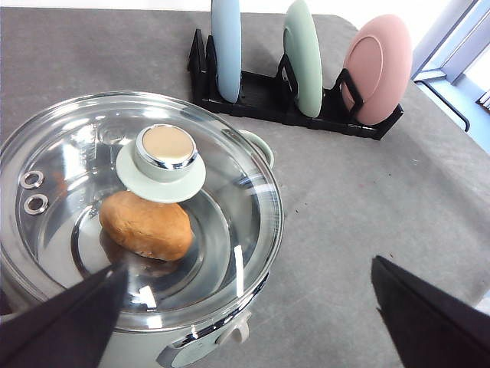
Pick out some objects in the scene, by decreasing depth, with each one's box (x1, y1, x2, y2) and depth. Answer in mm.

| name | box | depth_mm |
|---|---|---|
| black dish rack | [188, 29, 403, 140] | 676 |
| pink plate | [341, 15, 412, 125] | 608 |
| green plate | [283, 0, 323, 117] | 547 |
| blue plate | [211, 0, 241, 103] | 470 |
| glass pot lid | [0, 92, 283, 331] | 328 |
| brown bread roll | [100, 191, 192, 261] | 325 |

